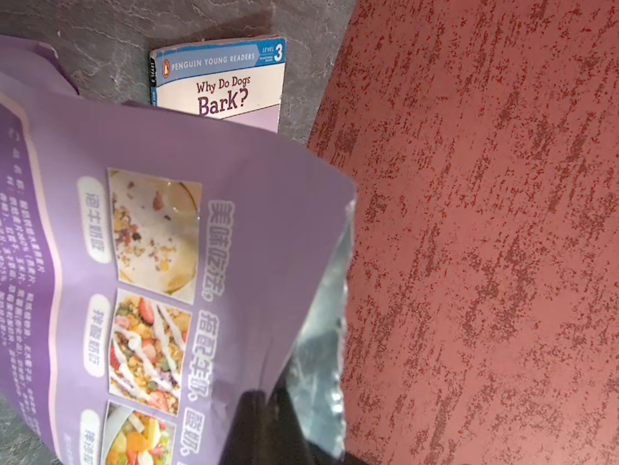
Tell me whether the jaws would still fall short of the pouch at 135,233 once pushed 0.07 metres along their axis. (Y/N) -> N
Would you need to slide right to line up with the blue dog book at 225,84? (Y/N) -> N
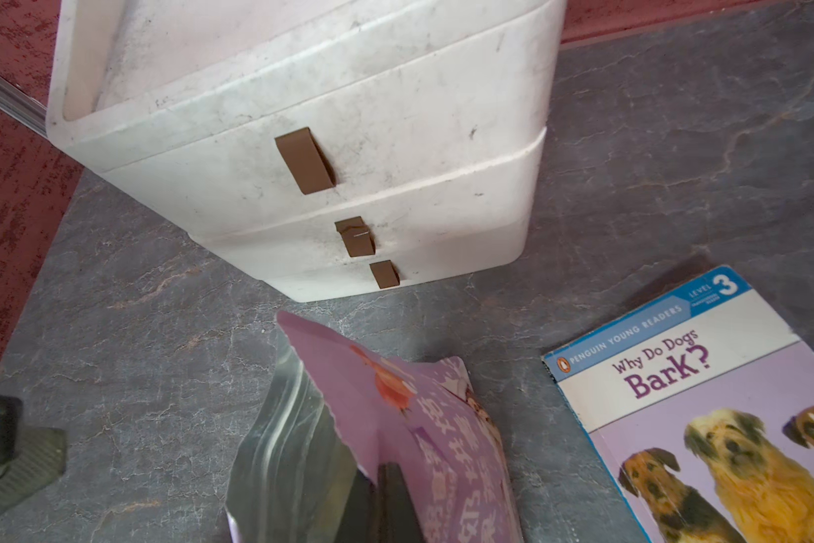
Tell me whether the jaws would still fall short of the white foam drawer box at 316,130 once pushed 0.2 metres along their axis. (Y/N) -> N
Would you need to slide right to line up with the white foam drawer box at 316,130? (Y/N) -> N
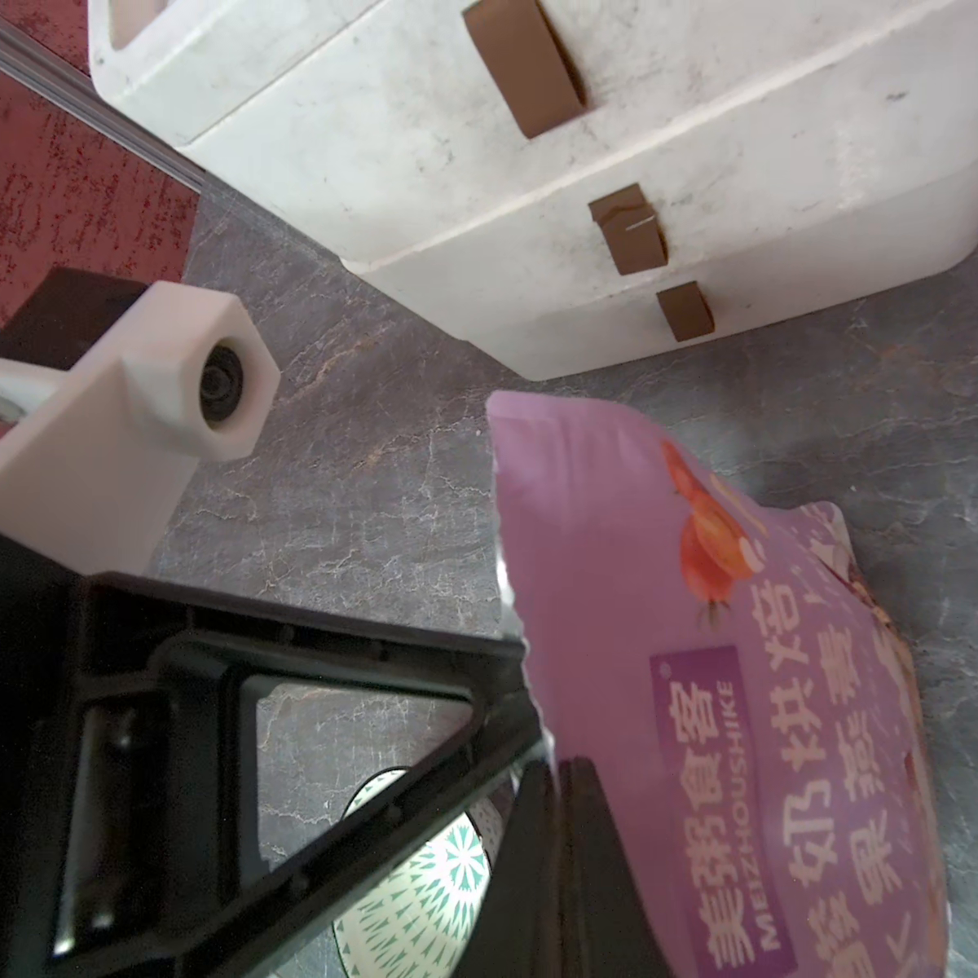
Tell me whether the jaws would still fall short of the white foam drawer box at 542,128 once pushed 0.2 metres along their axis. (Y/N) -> N
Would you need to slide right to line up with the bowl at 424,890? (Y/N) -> N
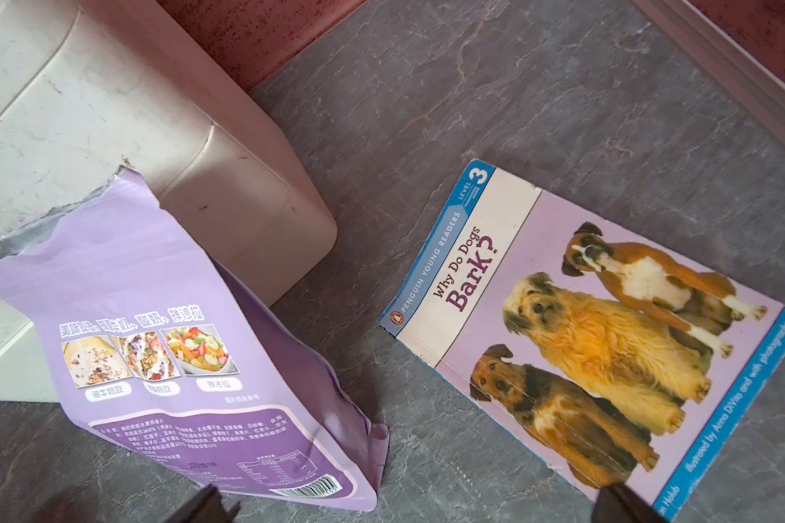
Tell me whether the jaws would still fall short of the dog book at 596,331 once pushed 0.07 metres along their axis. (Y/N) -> Y
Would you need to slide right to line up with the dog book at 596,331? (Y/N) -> Y
